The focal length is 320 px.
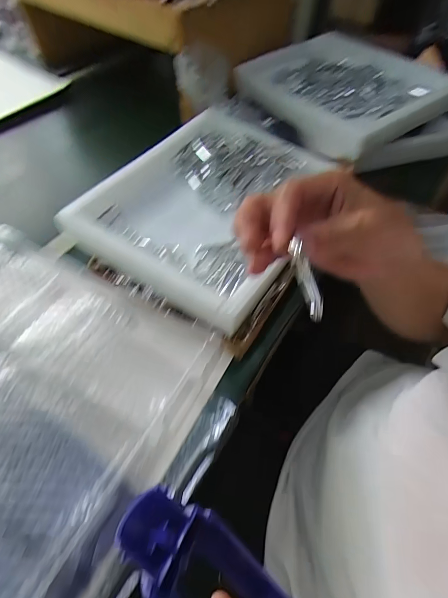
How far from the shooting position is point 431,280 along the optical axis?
1.274ft

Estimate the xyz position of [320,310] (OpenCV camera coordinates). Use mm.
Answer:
(59, 7, 195)

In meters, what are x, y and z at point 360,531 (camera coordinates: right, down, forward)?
(0.135, 0.228, 0.316)

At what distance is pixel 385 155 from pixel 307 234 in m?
0.48

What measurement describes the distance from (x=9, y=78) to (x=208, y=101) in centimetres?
63.2

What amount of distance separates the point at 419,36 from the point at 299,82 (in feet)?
4.20

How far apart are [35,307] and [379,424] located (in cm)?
40.4

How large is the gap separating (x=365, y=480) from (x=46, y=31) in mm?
1160

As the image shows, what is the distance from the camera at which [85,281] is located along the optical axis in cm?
40.6

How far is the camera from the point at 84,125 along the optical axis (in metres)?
0.88

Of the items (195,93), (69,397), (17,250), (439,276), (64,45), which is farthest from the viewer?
(64,45)

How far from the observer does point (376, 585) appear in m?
0.28

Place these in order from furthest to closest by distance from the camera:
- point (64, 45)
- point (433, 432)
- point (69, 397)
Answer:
point (64, 45), point (69, 397), point (433, 432)

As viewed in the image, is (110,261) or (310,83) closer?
(110,261)

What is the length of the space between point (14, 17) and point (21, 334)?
38.99 inches

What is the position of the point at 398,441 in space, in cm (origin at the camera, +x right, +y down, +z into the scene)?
(16.8, 13.7, 30.9)

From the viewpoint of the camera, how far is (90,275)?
423mm

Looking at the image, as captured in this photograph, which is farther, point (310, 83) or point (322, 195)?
point (310, 83)

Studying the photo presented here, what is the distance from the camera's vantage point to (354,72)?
2.036ft

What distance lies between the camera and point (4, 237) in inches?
16.95

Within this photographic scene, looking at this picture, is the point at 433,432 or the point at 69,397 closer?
the point at 433,432

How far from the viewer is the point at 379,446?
32.8 centimetres

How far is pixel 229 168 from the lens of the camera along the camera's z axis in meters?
0.53
